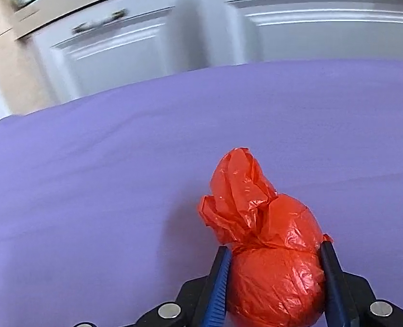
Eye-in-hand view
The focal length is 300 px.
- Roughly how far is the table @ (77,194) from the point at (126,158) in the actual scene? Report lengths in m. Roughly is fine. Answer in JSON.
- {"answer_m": 0.05}
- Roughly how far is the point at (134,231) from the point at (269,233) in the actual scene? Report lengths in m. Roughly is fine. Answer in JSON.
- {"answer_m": 0.11}
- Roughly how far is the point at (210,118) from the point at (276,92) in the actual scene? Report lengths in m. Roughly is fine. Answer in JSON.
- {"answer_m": 0.07}
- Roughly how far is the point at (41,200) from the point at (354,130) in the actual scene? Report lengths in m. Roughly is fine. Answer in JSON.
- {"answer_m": 0.27}
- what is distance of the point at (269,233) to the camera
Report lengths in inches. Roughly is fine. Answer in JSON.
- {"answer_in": 4}
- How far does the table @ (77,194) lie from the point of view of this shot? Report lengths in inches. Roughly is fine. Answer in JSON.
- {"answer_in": 9}
